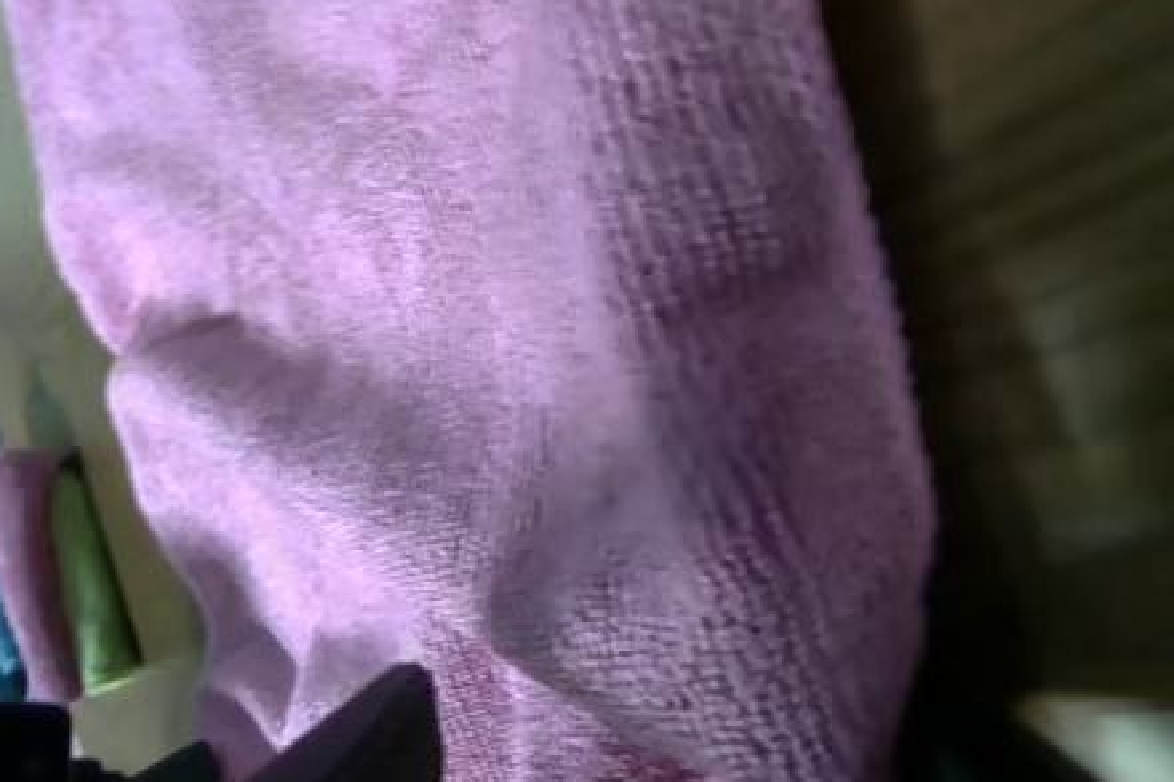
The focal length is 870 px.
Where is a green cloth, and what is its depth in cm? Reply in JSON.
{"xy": [94, 612], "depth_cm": 43.5}
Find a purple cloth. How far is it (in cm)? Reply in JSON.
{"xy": [457, 214], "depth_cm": 12.5}
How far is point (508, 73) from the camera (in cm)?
11.0
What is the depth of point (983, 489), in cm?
8.1
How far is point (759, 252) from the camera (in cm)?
7.4
